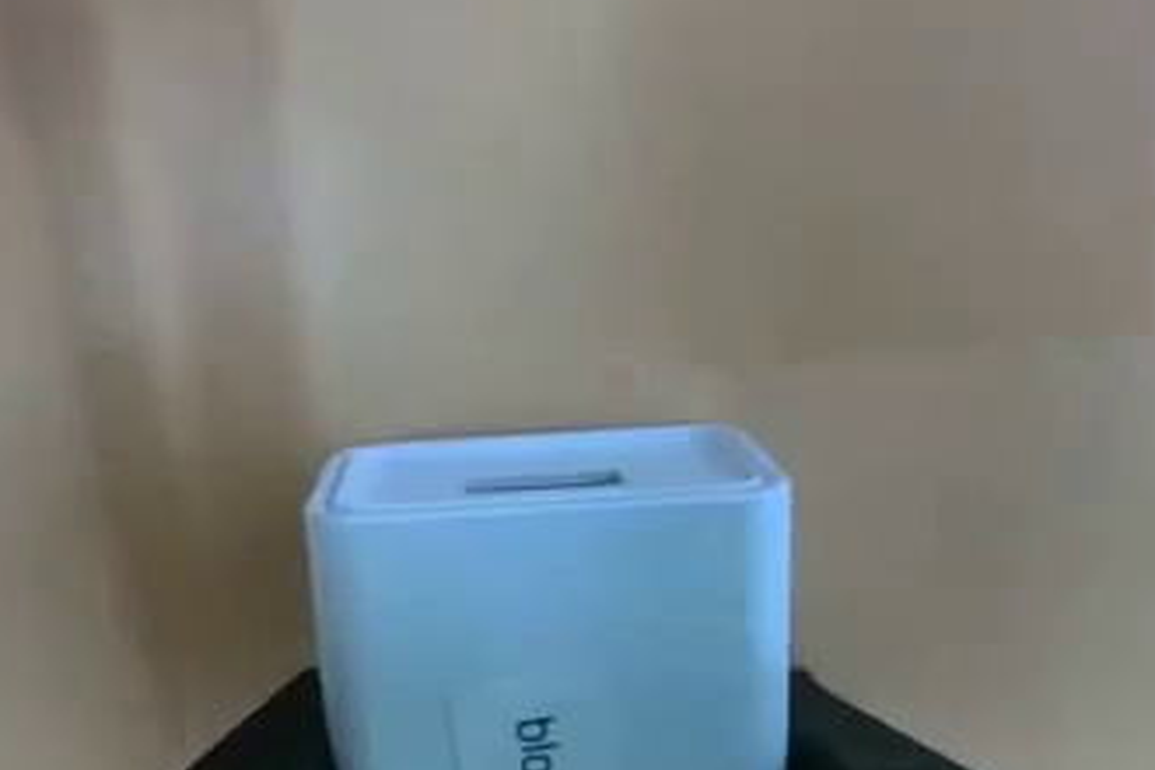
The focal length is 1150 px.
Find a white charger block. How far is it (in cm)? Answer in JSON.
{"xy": [554, 565], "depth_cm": 8.4}
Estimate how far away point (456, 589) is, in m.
0.085
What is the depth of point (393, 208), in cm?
10.5
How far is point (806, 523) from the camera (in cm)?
11.1
